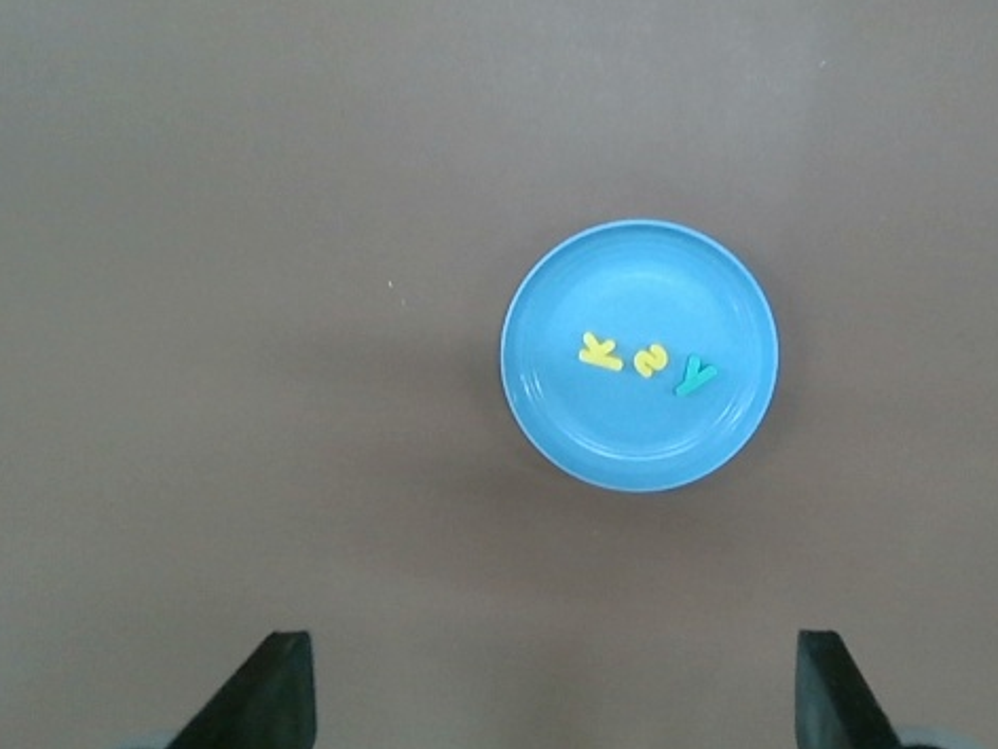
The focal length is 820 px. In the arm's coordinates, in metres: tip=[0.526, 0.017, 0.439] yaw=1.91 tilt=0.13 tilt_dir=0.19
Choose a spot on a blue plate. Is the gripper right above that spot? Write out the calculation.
Blue plate: pixel (563, 426)
Where the gripper would land: (606, 292)
Error right in the picture ≈ -0.034 m
Error up in the picture ≈ -0.098 m
Picture right, in the arm's axes = (cos(yaw), sin(yaw)) = (cos(1.91), sin(1.91)) = (-0.333, 0.943)
Picture up, in the arm's axes = (-sin(yaw), cos(yaw)) = (-0.943, -0.333)
Move = error right · picture right + error up · picture up = -0.034 · (-0.333, 0.943) + (-0.098) · (-0.943, -0.333) = (0.104, 0.001) m
New position = tip + move = (0.526, 0.017) + (0.104, 0.001) = (0.630, 0.018) m
Distance to move = √(0.104² + 0.001²) = 0.104 m
Lined up (within 0.02 m)? 0.104 ≥ 0.02, so no
